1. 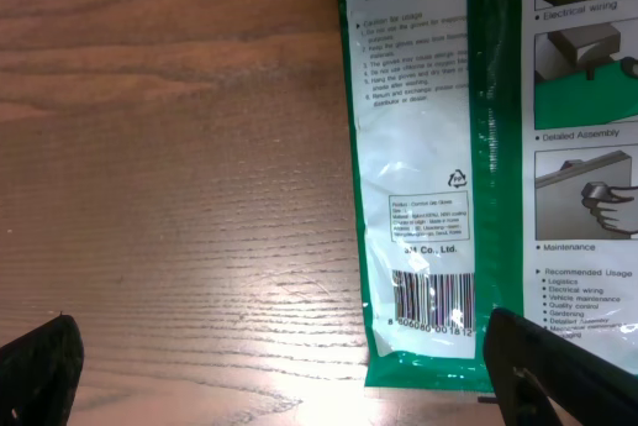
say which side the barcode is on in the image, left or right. right
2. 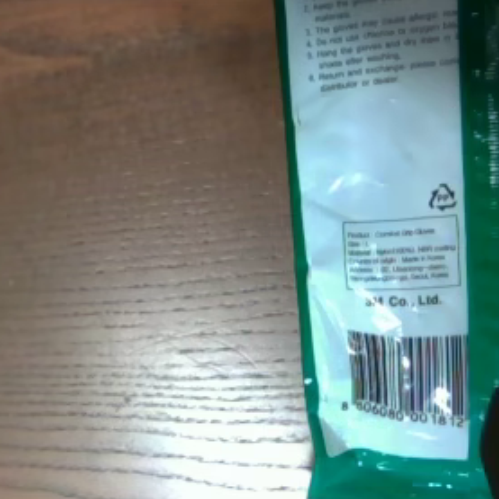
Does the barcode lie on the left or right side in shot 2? right
